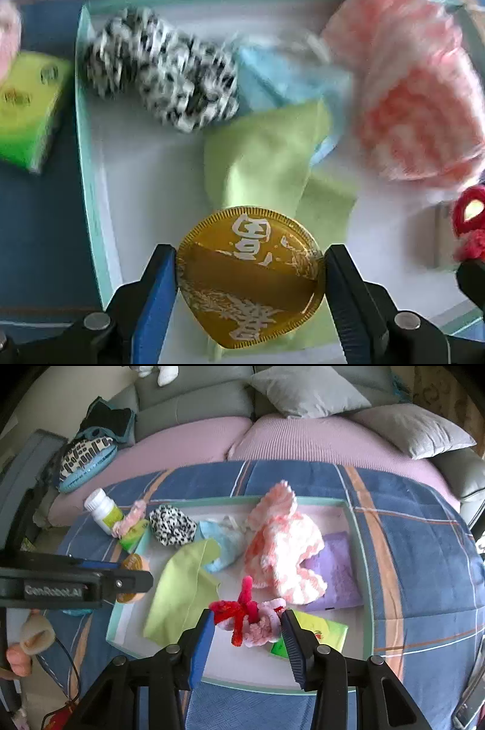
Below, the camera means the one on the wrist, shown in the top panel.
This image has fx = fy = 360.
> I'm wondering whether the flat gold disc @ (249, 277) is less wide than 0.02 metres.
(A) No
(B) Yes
(A) No
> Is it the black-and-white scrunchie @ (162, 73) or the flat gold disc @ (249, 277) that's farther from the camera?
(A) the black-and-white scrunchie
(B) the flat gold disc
(A) the black-and-white scrunchie
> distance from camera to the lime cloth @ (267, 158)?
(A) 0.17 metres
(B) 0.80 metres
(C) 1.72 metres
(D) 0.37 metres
(A) 0.17 metres
